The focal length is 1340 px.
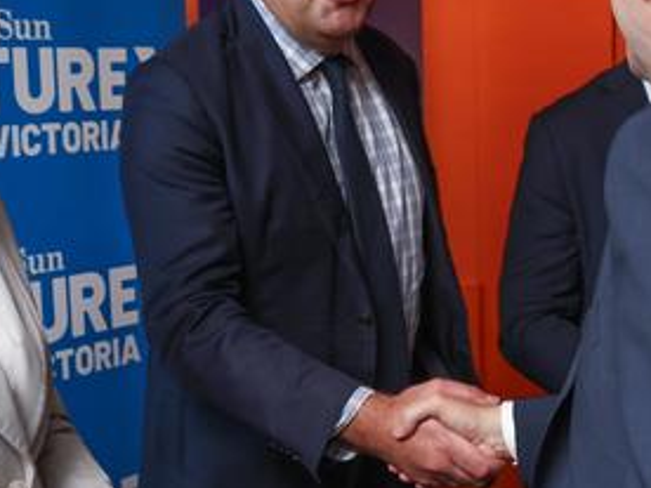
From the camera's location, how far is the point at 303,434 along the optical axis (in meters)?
2.10

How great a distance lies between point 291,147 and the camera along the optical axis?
2232 millimetres

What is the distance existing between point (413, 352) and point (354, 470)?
0.90 ft

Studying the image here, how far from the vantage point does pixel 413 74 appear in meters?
2.61

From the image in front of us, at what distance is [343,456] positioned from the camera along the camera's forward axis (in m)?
2.15

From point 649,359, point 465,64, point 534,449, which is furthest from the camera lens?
point 465,64

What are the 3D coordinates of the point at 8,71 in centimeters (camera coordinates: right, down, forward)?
(-62, -34, 263)

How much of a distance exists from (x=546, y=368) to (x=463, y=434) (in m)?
0.60

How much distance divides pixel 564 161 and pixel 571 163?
0.02m

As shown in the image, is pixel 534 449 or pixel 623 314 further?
pixel 534 449

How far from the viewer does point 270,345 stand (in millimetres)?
2123

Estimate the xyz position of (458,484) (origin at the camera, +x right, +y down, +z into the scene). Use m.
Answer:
(0.21, 0.39, 2.15)

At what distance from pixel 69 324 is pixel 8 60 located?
0.56 metres

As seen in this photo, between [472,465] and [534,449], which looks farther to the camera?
[472,465]

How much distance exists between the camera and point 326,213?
88.3 inches

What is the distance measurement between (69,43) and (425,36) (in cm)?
173

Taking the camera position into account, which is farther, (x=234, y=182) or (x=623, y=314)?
(x=234, y=182)

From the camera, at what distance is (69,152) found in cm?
279

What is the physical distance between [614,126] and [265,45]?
0.75m

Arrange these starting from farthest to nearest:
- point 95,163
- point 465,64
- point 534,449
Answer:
point 465,64
point 95,163
point 534,449

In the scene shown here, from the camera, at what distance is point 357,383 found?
214 cm

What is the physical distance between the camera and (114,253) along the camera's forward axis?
2904 millimetres

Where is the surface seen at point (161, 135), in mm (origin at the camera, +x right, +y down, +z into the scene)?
(-266, -176, 2182)
